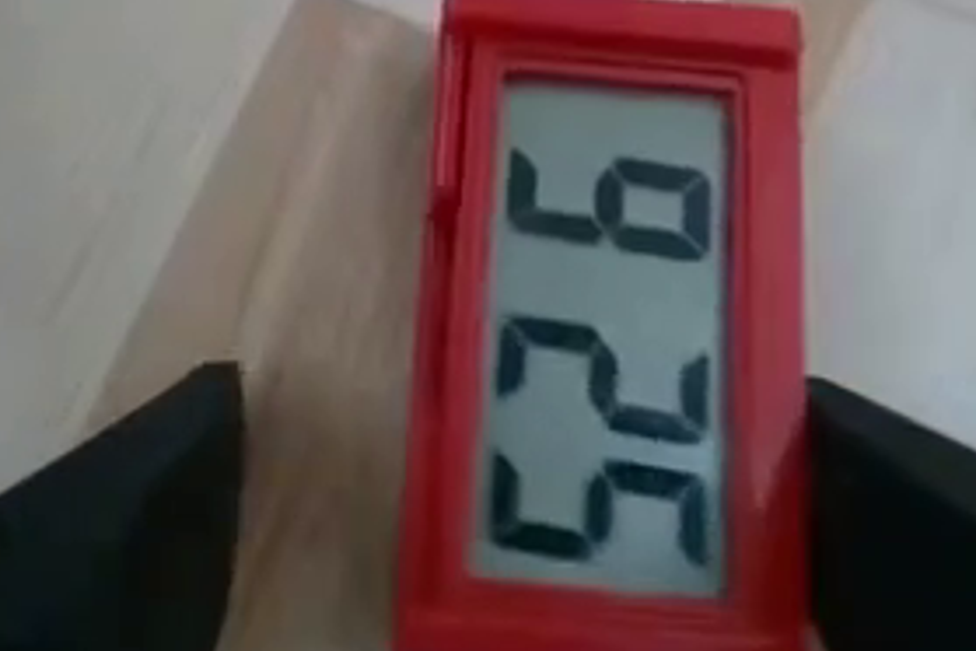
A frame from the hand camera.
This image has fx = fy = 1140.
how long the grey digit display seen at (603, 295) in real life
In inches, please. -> approx. 1.8 inches
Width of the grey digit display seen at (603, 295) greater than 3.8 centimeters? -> no
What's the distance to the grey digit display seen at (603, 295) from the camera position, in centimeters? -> approx. 10.1 centimeters
